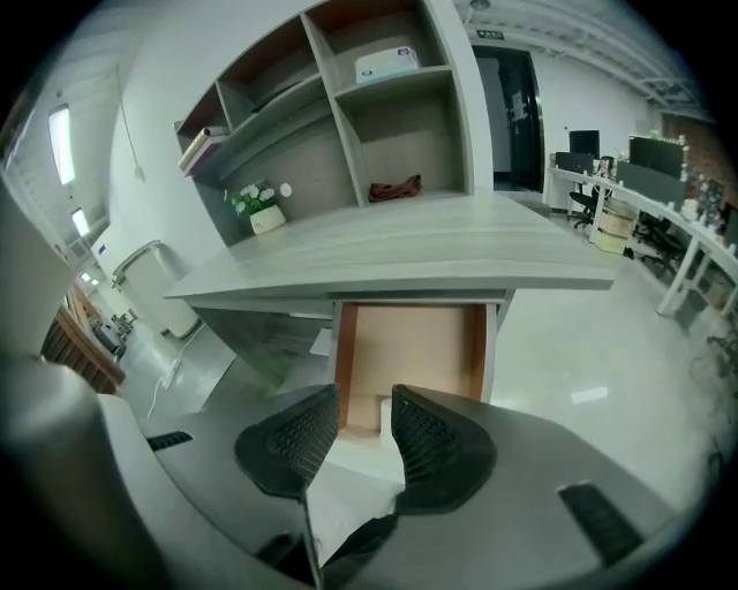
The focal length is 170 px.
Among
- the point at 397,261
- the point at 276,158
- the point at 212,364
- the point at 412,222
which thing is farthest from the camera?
the point at 212,364

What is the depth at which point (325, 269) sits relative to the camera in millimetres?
162

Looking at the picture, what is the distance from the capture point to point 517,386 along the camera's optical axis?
1.838 ft

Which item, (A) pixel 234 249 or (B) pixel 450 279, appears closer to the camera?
(B) pixel 450 279

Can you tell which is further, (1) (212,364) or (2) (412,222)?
(1) (212,364)

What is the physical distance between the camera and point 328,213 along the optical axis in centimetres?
45.9

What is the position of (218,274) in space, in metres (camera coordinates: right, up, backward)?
(-0.300, 0.046, -0.287)

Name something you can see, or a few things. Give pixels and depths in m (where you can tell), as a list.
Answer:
- grey desktop [460,249]: 0.131 m
- potted plant [264,207]: 0.500 m
- desk drawer [409,346]: 0.222 m
- white box [386,65]

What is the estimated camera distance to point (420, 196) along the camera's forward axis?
0.36 m

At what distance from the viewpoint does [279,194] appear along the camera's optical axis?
0.53 m

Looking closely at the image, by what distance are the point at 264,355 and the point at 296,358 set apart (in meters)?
0.23

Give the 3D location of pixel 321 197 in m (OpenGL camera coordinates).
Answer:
(-0.148, 0.325, -0.510)

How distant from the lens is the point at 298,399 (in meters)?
0.08

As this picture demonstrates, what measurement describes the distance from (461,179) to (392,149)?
194mm

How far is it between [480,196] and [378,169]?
281mm

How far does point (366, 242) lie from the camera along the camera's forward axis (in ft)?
0.63

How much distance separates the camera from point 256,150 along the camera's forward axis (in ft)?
1.41

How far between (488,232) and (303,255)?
0.21m
